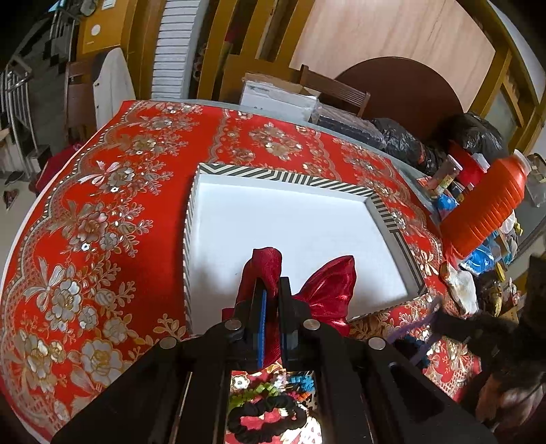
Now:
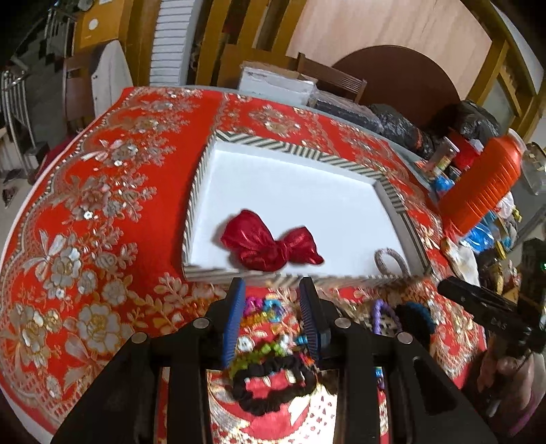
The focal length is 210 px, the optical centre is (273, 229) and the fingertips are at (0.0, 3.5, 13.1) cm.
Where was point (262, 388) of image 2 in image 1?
[256, 421]
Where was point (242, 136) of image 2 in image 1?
[229, 167]
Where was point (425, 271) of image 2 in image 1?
[420, 291]
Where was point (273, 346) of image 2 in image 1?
[267, 387]
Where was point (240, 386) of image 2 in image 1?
[235, 422]
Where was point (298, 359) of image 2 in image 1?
[290, 399]
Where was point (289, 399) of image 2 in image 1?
[281, 432]
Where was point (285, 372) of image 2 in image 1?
[277, 409]
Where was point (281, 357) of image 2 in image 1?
[273, 396]
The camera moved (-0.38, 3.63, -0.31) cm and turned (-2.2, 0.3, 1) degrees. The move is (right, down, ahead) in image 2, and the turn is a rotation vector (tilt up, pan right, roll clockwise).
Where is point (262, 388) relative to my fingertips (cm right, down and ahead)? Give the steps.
Same point in image 1: (256, 421)
Lens distortion: too large to triangulate
Estimated depth ~ 14.2 cm
Right of the camera ~ -1.0 cm
Down from the camera ~ 13.6 cm
Offset = (right, down, depth) - fingertips = (-1.0, 13.6, 14.2) - (0.0, 3.5, 13.1) = (-1.0, 10.1, 1.1) cm
Is that point where the fingertips would close? no
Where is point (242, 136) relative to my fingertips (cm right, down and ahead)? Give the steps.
Same point in image 1: (229, 167)
Lens distortion: too large to triangulate
Estimated depth ~ 30.1 cm
Right of the camera ~ -4.7 cm
Down from the camera ~ -14.4 cm
Offset = (right, down, depth) - fingertips = (-4.7, -14.4, 30.1) - (0.0, 3.5, 13.1) = (-4.7, -17.9, 17.0) cm
Is that point where the fingertips would close? no
